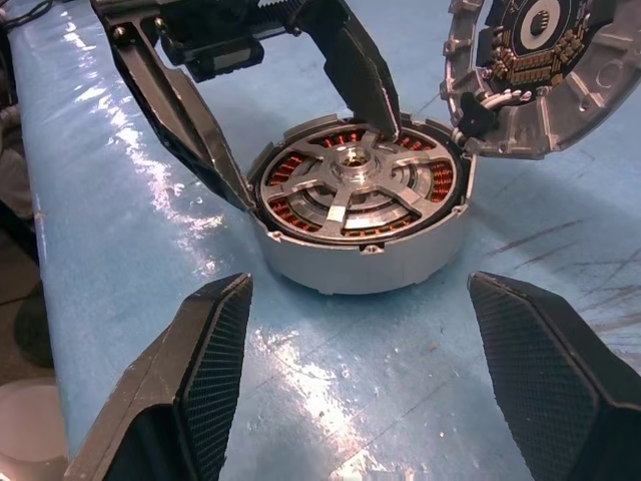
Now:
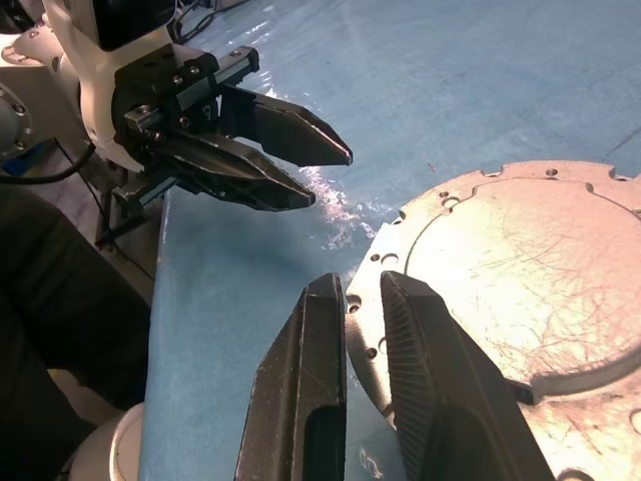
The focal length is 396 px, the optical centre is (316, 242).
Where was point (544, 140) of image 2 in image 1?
hidden
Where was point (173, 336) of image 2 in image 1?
[80, 270]
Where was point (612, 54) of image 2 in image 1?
[423, 60]
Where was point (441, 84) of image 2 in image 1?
[308, 74]
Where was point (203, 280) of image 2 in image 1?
[106, 223]
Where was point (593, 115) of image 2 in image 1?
[415, 94]
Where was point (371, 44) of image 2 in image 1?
hidden
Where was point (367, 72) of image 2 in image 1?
hidden
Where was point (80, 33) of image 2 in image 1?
out of view
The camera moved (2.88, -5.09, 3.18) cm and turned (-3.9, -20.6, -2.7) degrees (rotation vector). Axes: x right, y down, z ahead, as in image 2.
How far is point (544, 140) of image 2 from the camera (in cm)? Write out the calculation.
Match in image 1: hidden, so can't triangulate
Estimated depth ≈ 18.5 cm
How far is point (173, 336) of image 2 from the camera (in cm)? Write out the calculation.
Match in image 1: (80, 270)
Lens distortion: small
Without the rotation = (80, 270) rotated by (3.9, 20.6, 2.7) degrees = (245, 234)
Parallax in y = 234 − 336 = -102 px
Pixels from centre = 234 − 242 = -8 px
Depth = (focal length × move down − pixels from centre × move ahead) ÷ parallax = (396 × (-5.09) − (-8) × 3.18) ÷ (-102) = (-2015.64 − (-25.44)) ÷ (-102) = -1990.2 ÷ (-102) = 19.5 cm
